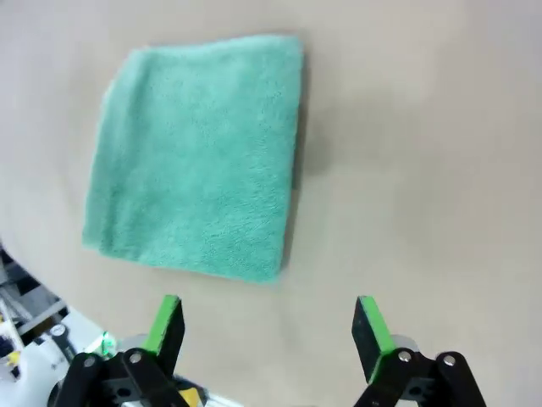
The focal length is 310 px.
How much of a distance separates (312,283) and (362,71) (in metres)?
0.174

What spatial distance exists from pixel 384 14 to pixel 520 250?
0.671ft

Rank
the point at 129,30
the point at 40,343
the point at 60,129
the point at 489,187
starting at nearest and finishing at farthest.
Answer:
the point at 489,187 < the point at 129,30 < the point at 60,129 < the point at 40,343

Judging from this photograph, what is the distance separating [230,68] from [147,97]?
0.088 m

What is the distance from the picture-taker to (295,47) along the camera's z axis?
8.03 inches

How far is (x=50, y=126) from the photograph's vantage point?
13.21 inches

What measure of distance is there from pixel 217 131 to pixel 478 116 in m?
0.202

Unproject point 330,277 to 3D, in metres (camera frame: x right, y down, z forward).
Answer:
(0.049, 0.056, 0.250)

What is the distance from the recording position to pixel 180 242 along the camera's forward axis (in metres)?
0.277

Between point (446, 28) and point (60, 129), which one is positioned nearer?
point (446, 28)

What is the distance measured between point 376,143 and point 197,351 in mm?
310

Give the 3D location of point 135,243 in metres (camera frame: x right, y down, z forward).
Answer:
(-0.137, 0.033, 0.288)

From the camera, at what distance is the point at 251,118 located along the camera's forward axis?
231 mm

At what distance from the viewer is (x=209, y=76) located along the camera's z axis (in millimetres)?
234

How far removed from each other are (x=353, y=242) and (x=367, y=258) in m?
0.017

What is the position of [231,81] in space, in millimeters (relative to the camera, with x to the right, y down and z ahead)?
(-32, -102, 229)

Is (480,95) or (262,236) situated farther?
(262,236)

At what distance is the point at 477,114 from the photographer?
17.3cm

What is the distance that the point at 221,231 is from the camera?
0.868ft

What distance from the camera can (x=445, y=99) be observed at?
0.179m

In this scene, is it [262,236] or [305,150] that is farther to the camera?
[262,236]

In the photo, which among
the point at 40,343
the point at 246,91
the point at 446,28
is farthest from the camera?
the point at 40,343

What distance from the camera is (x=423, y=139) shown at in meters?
0.193
